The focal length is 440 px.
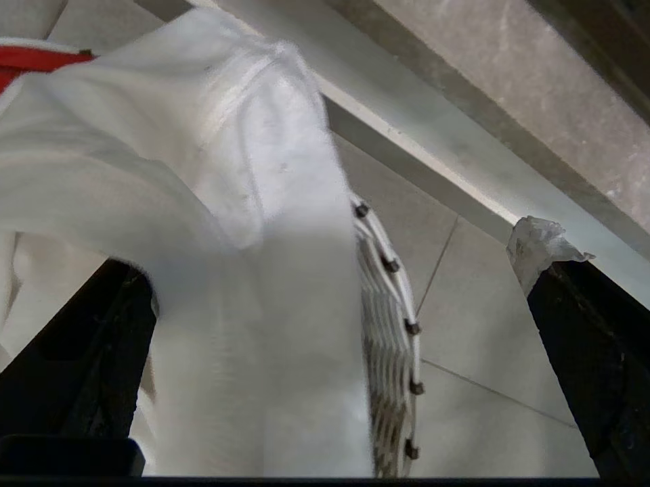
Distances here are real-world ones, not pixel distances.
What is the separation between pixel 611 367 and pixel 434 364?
0.667 metres

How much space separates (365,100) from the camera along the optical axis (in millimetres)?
521

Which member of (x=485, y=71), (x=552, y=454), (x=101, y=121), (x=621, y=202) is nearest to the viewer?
(x=101, y=121)

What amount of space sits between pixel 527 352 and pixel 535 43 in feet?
1.921

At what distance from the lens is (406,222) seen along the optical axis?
2.215ft

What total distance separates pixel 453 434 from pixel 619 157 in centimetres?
51.0

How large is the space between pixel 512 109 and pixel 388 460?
302mm

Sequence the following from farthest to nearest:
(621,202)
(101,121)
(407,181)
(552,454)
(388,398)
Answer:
(552,454) → (407,181) → (621,202) → (388,398) → (101,121)

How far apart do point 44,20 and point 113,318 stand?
0.532 meters

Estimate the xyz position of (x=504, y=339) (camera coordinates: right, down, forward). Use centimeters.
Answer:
(31.1, 16.7, 77.5)

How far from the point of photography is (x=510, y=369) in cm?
78.6

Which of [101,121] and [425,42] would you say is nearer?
[101,121]

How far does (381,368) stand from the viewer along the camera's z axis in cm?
30.8

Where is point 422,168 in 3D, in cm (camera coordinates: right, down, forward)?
(13.4, -10.4, 61.5)

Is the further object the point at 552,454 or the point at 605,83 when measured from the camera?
the point at 552,454

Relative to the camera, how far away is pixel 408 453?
28.1cm

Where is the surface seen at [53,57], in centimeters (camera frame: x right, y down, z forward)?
(-11.9, -8.1, 18.6)

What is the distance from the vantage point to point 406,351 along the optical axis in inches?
10.89

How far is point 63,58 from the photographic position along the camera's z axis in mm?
187

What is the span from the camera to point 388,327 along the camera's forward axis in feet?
0.944

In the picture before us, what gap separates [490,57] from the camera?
1.214ft

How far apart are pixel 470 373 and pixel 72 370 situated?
2.500 ft
